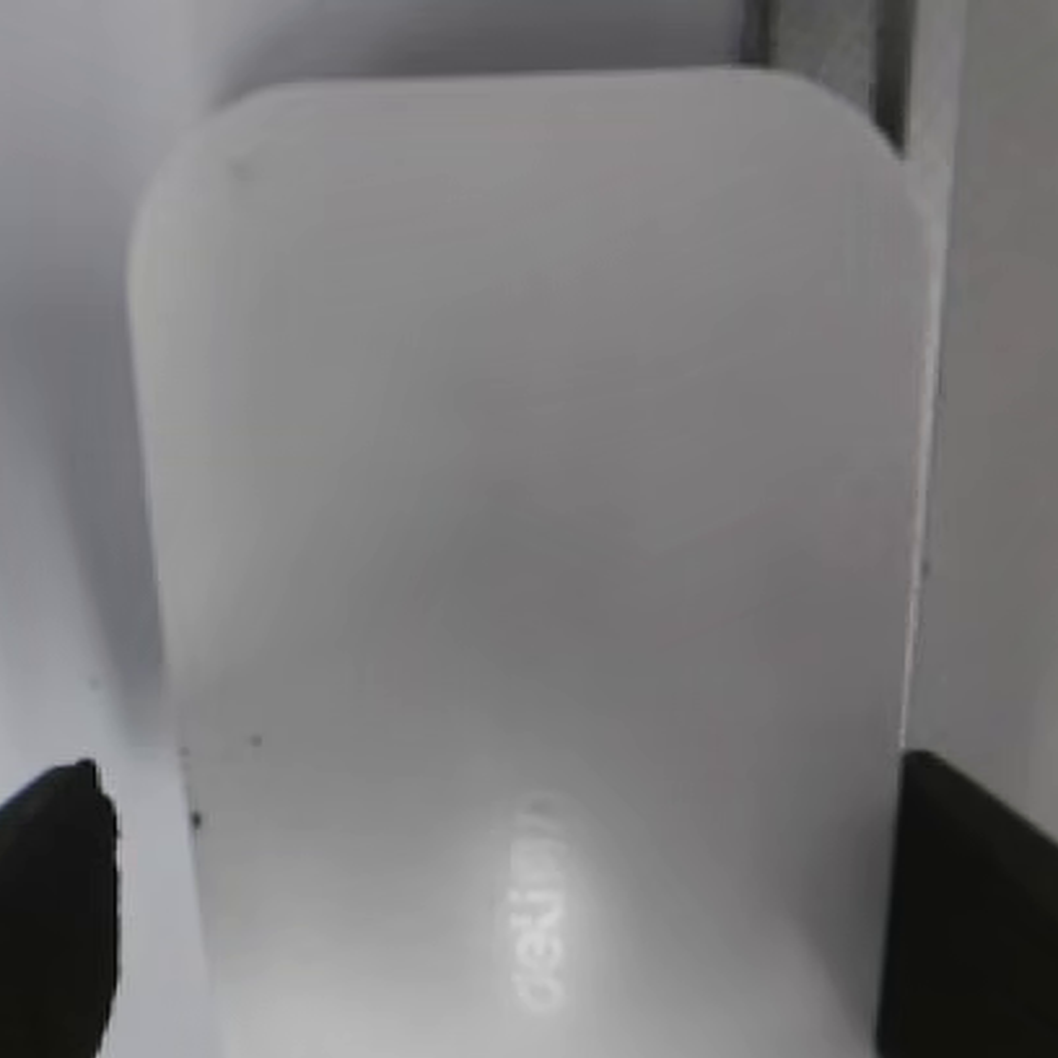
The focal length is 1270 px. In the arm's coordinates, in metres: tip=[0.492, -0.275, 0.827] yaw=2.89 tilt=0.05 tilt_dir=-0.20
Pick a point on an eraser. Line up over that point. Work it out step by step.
Eraser: pixel (530, 649)
Going straight down, the gripper lands at: (483, 842)
Offset right in the picture ~ 0.003 m
Offset up in the picture ~ 0.023 m
Picture right, in the arm's axes = (cos(yaw), sin(yaw)) = (cos(2.89), sin(2.89)) = (-0.969, 0.249)
Picture up, in the arm's axes = (-sin(yaw), cos(yaw)) = (-0.249, -0.969)
Move = offset right * picture right + offset up * picture up = 0.003 * (-0.969, 0.249) + 0.023 * (-0.249, -0.969) = (-0.009, -0.022) m
Goal = tip + move = (0.492, -0.275) + (-0.009, -0.022) = (0.483, -0.297) m
Length of the move = sqrt((-0.009)**2 + (-0.022)**2) = 0.024 m
Lined up before moving (within 0.02 m)? 0.024 >= 0.02, so no
